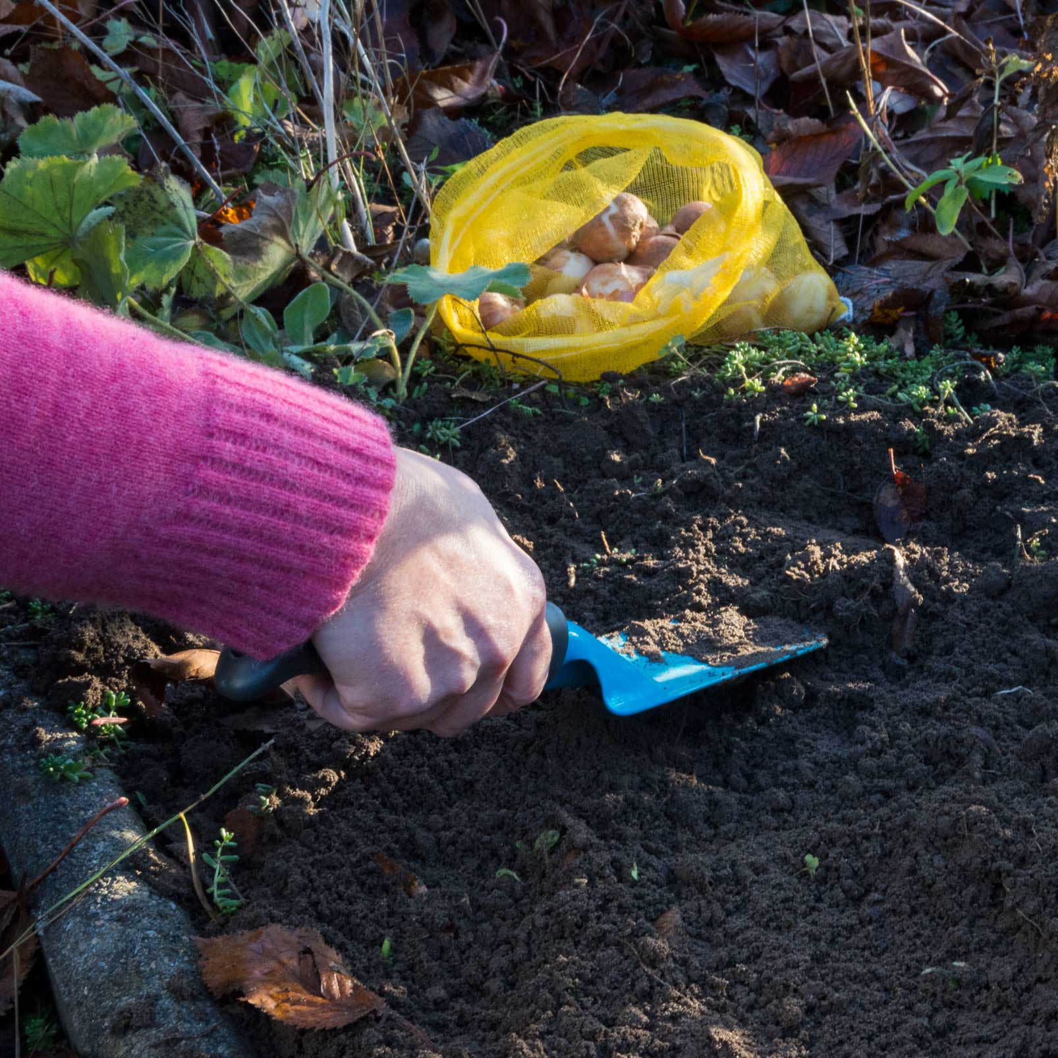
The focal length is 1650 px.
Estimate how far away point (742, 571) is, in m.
0.839
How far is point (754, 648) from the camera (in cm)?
76.8
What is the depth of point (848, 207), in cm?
118.6
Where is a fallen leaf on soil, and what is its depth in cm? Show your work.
Position in the image: (286, 977)
Opposite edges: (195, 941), (383, 1008)
Apparent size = sqrt((383 - 195)^2 + (1008 - 941)^2) = 200 px
True size: about 7.6 cm
Depth = focal length * true size / apparent size = 1650 * 7.6 / 200 = 62.7 cm
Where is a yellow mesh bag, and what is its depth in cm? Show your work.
Position in the image: (577, 190)
Opposite edges: (431, 225), (811, 257)
Apparent size = sqrt((811 - 431)^2 + (257 - 225)^2) = 381 px
True size: about 24.3 cm
Depth = focal length * true size / apparent size = 1650 * 24.3 / 381 = 105.2 cm
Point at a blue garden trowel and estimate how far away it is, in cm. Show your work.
Position in the image: (565, 670)
Opposite edges: (214, 674), (823, 644)
Apparent size = sqrt((823 - 214)^2 + (674 - 644)^2) = 610 px
True size: about 27.1 cm
Depth = focal length * true size / apparent size = 1650 * 27.1 / 610 = 73.3 cm
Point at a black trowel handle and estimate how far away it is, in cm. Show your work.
Position in the image: (308, 663)
Opposite edges: (213, 678), (568, 637)
Apparent size = sqrt((568 - 213)^2 + (678 - 637)^2) = 357 px
True size: about 13.2 cm
Depth = focal length * true size / apparent size = 1650 * 13.2 / 357 = 61.0 cm
